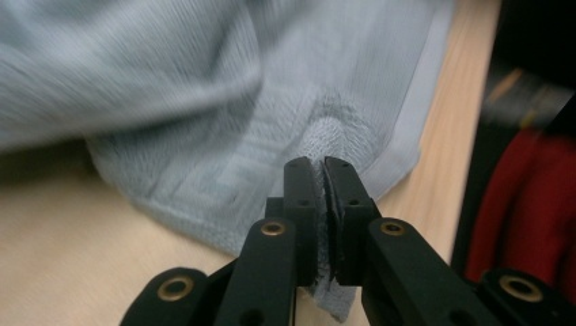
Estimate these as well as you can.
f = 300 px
the spot at pixel (x=537, y=261) or the spot at pixel (x=424, y=205) farther away = the spot at pixel (x=537, y=261)
camera range to the spot at pixel (x=396, y=144) = 0.165 meters
viewer distance to the spot at pixel (x=412, y=283) = 0.054 meters
